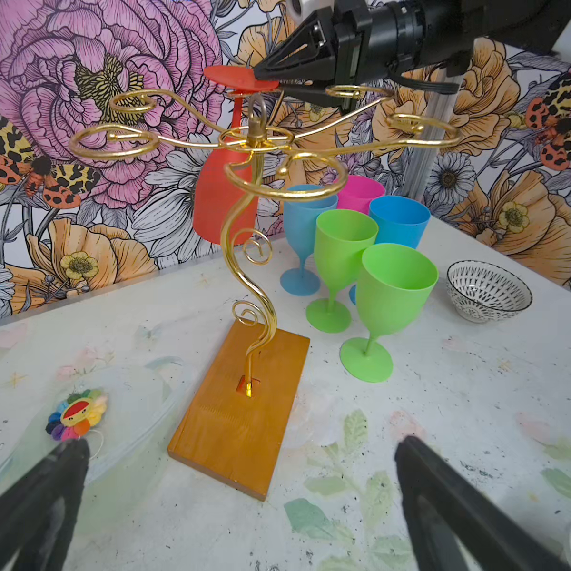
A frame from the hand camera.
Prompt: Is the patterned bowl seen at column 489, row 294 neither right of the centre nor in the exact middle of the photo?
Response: No.

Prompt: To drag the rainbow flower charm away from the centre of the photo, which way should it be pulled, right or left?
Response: Left.

